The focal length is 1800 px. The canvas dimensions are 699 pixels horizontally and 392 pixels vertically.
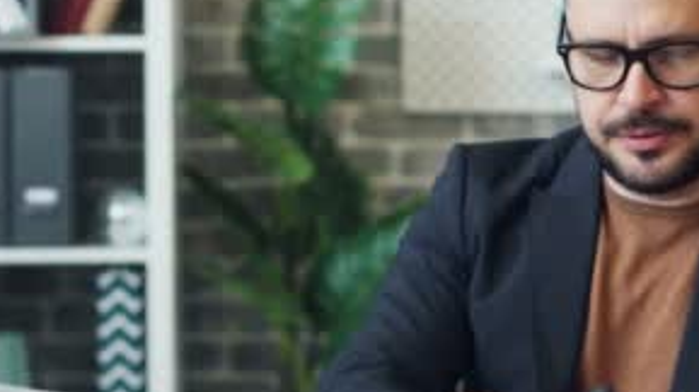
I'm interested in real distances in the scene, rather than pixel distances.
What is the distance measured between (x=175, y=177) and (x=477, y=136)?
695 millimetres

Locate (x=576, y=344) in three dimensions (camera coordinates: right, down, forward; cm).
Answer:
(25, 16, 196)

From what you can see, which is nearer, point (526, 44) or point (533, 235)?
point (533, 235)

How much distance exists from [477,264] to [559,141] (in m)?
0.19

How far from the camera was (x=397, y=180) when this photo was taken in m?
3.92

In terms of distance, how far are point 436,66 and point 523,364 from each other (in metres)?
2.00

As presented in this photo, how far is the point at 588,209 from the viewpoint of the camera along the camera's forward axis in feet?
6.62

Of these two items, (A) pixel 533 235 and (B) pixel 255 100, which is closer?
(A) pixel 533 235

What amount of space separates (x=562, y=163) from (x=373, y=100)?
1.87m

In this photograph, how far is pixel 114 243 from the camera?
3640 millimetres

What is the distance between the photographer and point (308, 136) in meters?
3.68

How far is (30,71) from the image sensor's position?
140 inches

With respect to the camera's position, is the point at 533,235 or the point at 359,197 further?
the point at 359,197

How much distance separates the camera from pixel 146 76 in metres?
3.59

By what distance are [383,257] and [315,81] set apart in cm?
39

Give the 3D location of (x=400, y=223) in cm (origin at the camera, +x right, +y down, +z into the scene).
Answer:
(10, 6, 358)

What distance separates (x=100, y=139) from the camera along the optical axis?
12.8 feet

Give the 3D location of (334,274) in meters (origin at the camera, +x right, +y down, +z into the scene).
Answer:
(-0.03, 0.16, 3.59)

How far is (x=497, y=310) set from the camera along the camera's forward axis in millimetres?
1989

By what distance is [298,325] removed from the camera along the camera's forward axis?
12.1 ft

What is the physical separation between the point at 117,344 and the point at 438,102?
2.91ft
